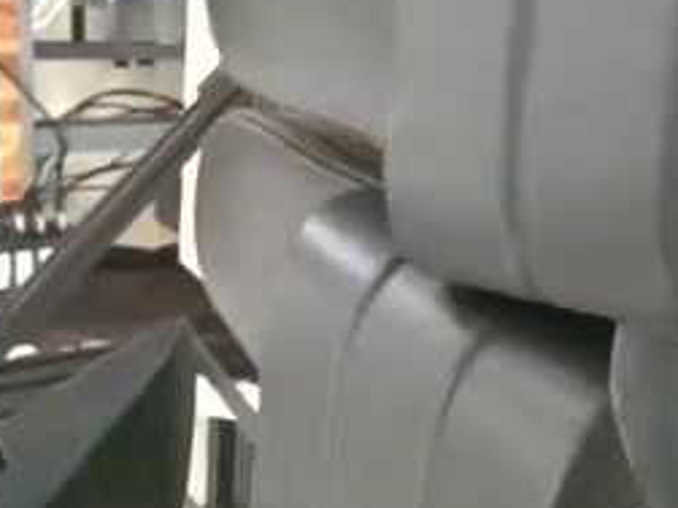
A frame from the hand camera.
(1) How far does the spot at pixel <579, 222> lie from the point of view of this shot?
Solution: Approximately 5.2 inches.
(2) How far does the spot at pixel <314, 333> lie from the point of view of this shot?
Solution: Approximately 7.6 inches.
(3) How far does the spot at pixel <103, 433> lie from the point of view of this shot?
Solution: Approximately 3.0 inches.
